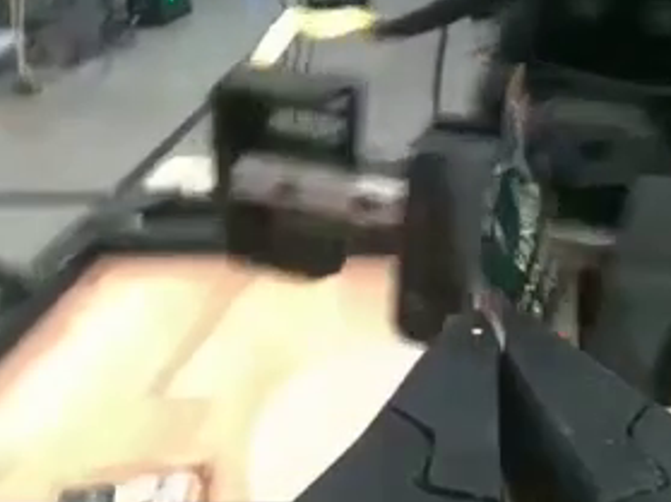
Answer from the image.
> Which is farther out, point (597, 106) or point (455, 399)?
point (597, 106)
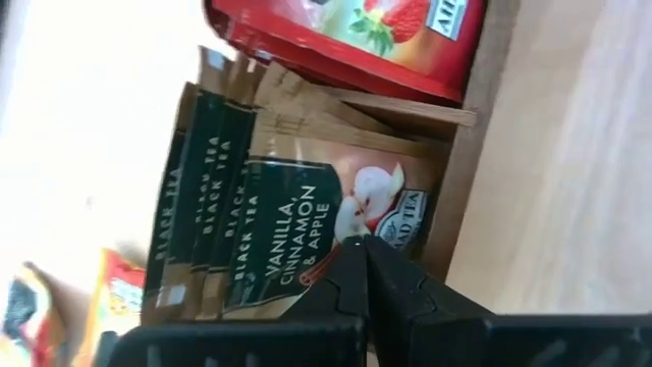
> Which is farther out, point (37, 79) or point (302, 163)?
point (37, 79)
